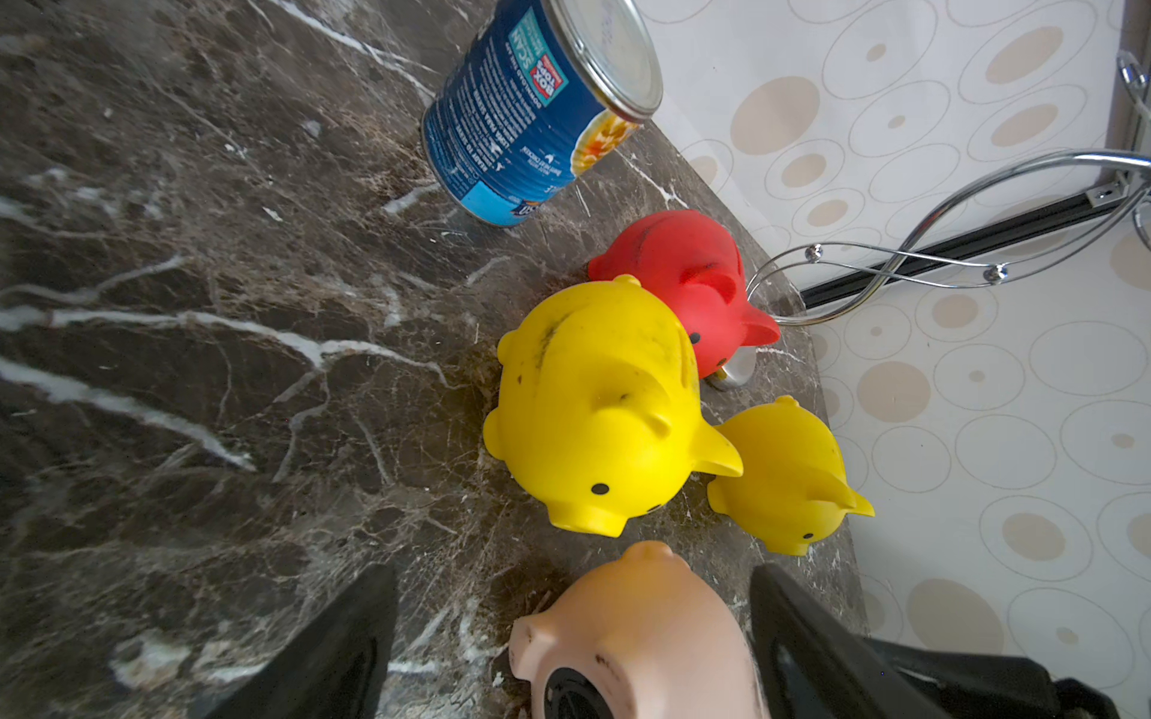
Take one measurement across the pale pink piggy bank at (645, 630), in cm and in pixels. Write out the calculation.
True size ≈ 10.2 cm
Edge pixels: (512, 630), (740, 630)
Size in the image = 740 − 512 = 228 px
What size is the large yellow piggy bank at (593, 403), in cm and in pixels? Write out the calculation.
True size ≈ 10.1 cm
Edge pixels: (541, 302), (648, 511)
Size in the image = √((648 − 541)² + (511 − 302)²) = 235 px
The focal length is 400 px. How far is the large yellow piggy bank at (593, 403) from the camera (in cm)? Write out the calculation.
Depth = focal length × true size ÷ size in the image = 400 × 10.1 ÷ 235 = 17.2 cm
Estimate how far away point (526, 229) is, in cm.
28.1
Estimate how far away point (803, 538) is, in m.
0.318
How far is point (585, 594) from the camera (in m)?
0.179
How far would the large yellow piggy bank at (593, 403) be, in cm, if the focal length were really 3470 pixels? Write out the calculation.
Depth = focal length × true size ÷ size in the image = 3470 × 10.1 ÷ 235 = 149.1 cm
